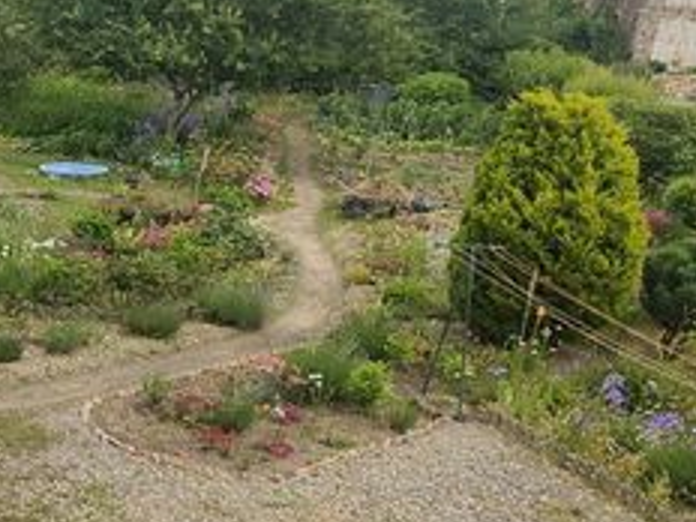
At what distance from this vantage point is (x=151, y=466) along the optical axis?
9.23 m

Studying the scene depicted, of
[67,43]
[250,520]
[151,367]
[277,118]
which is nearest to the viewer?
[250,520]

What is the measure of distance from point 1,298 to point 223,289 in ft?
8.54

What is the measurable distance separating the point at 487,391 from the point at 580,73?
2111cm

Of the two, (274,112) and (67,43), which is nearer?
(67,43)

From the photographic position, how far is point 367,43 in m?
24.8

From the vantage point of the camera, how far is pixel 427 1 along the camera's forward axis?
36.2 metres

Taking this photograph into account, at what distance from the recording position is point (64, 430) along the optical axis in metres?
9.72

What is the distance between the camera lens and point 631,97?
2648 cm

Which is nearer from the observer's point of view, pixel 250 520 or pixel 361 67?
pixel 250 520

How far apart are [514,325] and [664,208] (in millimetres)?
7708

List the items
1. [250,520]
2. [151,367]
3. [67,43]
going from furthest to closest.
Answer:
[67,43], [151,367], [250,520]

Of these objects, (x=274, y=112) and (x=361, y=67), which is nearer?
(x=361, y=67)

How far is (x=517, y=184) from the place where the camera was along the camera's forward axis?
1300 cm

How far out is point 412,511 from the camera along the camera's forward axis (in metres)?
9.12

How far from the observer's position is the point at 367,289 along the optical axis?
50.5 feet

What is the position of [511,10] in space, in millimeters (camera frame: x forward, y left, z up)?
(36152, -4645, 7399)

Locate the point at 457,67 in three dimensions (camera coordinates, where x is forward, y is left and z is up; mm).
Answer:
(35735, -3067, 5703)

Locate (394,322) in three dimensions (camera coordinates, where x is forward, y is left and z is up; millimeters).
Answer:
(13259, -475, -696)

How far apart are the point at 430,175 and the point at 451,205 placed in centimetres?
321

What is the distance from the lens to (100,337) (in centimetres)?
1226

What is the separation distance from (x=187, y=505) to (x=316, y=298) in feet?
21.2

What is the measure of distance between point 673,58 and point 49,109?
103 ft
